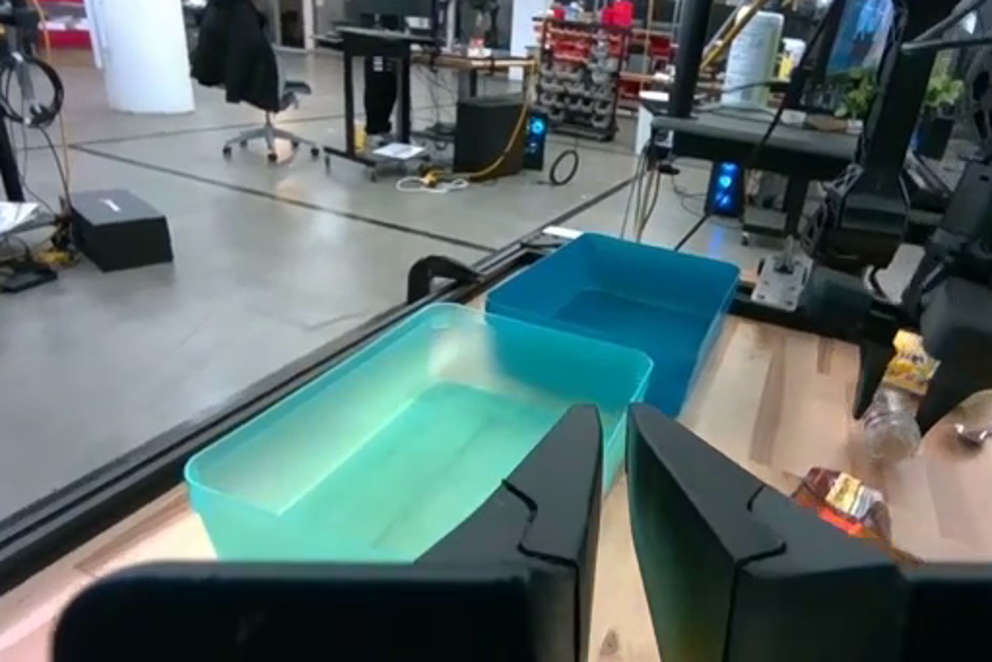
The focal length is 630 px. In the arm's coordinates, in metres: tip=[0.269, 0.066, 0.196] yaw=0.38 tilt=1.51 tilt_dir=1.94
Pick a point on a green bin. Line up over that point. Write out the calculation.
Green bin: at (389, 457)
Going straight down, the gripper lands: below the image
Offset right in the image ≈ -0.108 m
Offset up in the image ≈ 0.264 m
Image right, in the arm's axes = (cos(yaw), sin(yaw)) = (cos(0.38), sin(0.38)) = (0.929, 0.371)
Image up, in the arm's axes = (-sin(yaw), cos(yaw)) = (-0.371, 0.929)
Move = offset right × image right + offset up × image up = -0.108 × (0.929, 0.371) + 0.264 × (-0.371, 0.929) = (-0.198, 0.205) m
Goal = tip + move = (0.269, 0.066) + (-0.198, 0.205) = (0.071, 0.271) m
Distance to move = √((-0.198)² + 0.205²) = 0.285 m
Lined up before moving (within 0.02 m)? 0.285 ≥ 0.02, so no
